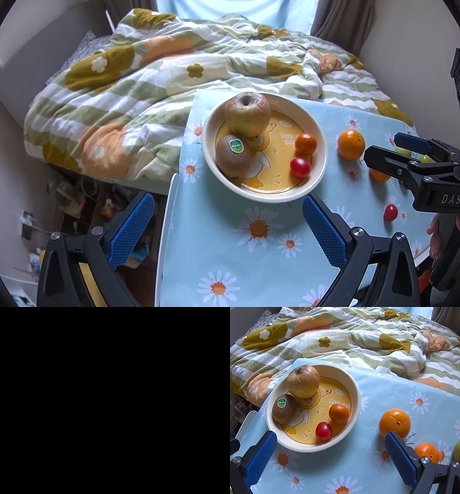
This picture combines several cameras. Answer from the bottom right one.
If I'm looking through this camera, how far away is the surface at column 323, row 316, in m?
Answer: 0.686 m
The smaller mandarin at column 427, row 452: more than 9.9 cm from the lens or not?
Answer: yes
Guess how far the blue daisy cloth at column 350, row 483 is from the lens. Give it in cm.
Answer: 19.3 cm
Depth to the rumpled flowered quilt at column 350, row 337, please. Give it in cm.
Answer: 63.5 cm
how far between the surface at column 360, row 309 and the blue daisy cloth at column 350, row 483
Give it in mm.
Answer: 1038 mm
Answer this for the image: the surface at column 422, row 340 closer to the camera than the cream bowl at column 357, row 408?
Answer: no
